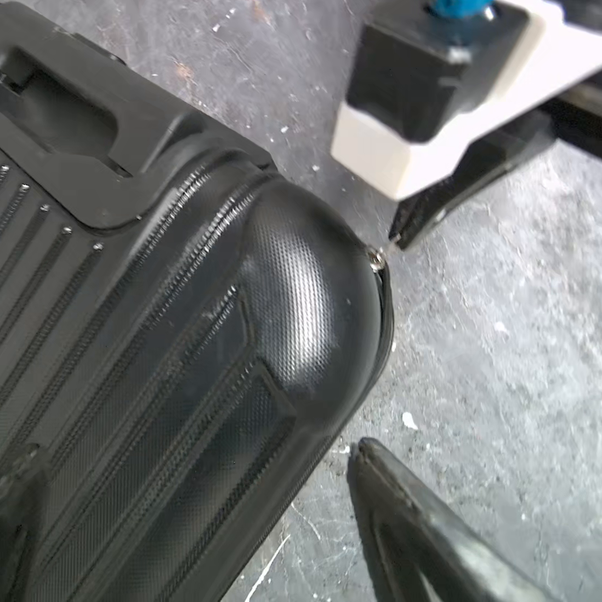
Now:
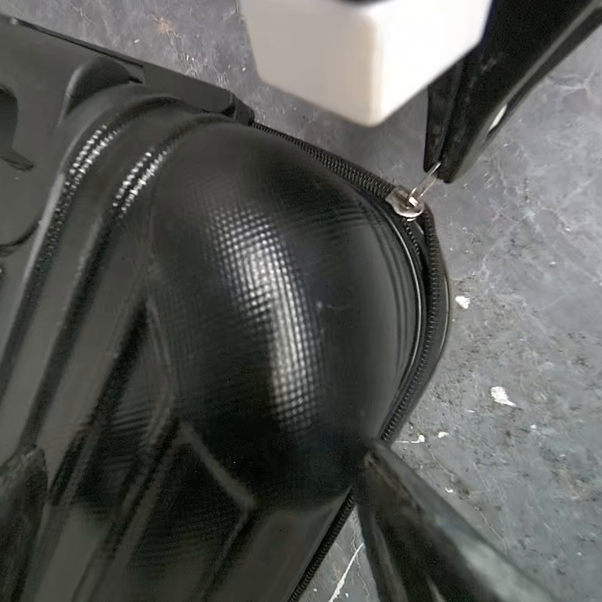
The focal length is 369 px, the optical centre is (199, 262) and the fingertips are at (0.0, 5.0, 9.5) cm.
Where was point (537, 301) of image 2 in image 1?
[441, 353]
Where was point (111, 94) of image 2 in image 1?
[202, 139]
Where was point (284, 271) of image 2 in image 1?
[326, 280]
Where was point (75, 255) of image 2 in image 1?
[178, 247]
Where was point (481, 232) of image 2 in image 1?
[410, 295]
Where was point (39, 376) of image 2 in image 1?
[136, 326]
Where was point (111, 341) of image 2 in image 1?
[206, 306]
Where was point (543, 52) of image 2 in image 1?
[473, 183]
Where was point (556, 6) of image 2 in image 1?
[478, 166]
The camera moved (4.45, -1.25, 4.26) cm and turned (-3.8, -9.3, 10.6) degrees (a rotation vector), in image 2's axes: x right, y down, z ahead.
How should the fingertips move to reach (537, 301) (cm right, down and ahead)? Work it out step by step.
Match in image 1: (441, 353)
Lens distortion: small, but non-square pixels can throw off triangulation
Estimated depth ≈ 20.2 cm
Right of the camera = (x - centre x) × depth / focal length = (537 - 199) × 20.2 / 369 = 18.5 cm
Down from the camera = (y - centre y) × depth / focal length = (301 - 262) × 20.2 / 369 = 2.1 cm
From the fingertips = (right, down, depth) - fingertips = (18.5, 2.1, 20.2) - (0.0, 5.0, 9.5) = (18.5, -2.9, 10.7) cm
Would closing now pinch that exact spot? no
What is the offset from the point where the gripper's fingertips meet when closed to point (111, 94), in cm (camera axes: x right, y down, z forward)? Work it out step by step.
Match in image 1: (202, 139)
Lens distortion: small
With the camera's turn undone = (202, 139) rotated by (3.8, 9.3, -10.6) degrees = (237, 106)
Shift in x = 237 - 111 = 126 px
Pixels from centre = 237 - 199 = 38 px
Depth = (focal length × move right - pixels from centre × move ahead) / shift = (369 × 4.45 - 38 × 4.26) / 126 = (1642.05 - 161.88) / 126 = 1480.17 / 126 = 11.7 cm
Right of the camera ≈ -2.8 cm
Down from the camera ≈ -5.0 cm
From the fingertips = (right, down, depth) - fingertips = (-2.8, -5.0, 11.7) - (0.0, 5.0, 9.5) = (-2.8, -10.0, 2.2) cm
Would closing now pinch that exact spot? no
